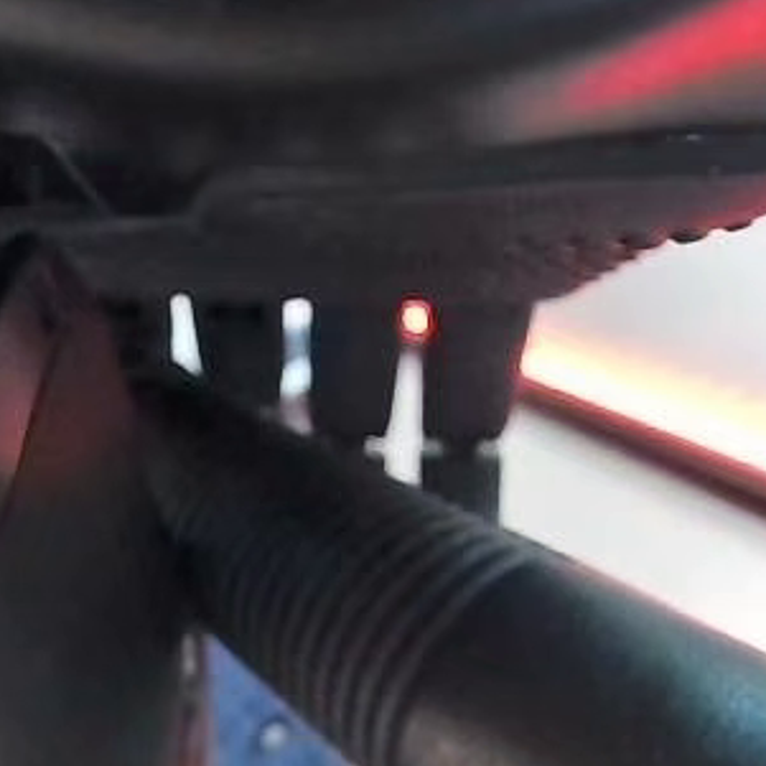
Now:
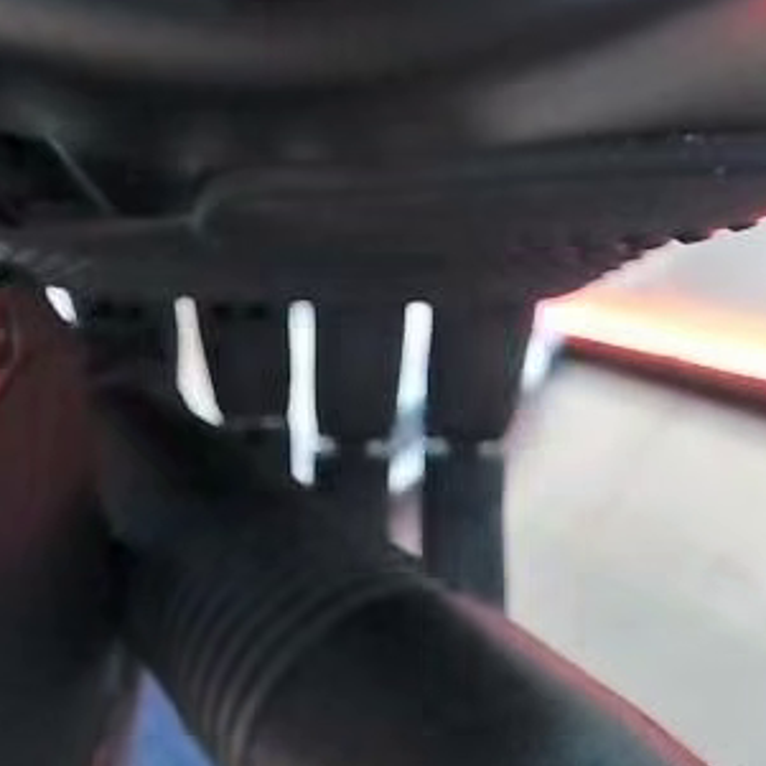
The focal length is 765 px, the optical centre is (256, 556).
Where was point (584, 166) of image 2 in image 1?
on the gripper
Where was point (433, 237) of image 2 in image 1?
on the gripper
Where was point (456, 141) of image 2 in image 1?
on the gripper
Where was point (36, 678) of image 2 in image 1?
on the gripper
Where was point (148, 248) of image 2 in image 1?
on the gripper
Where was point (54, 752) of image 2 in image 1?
on the gripper
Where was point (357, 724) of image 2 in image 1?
on the gripper
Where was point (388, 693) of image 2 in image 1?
on the gripper
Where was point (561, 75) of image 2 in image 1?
on the gripper
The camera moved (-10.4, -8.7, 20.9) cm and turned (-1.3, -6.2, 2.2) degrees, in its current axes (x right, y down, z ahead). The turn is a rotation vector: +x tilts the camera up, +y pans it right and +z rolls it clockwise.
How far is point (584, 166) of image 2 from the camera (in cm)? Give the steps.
Match in image 1: it moves with the camera, so can't triangulate
Depth by eye ≈ 5.5 cm
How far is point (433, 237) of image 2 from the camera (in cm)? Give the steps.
Match in image 1: it moves with the camera, so can't triangulate
Depth by eye ≈ 6.1 cm
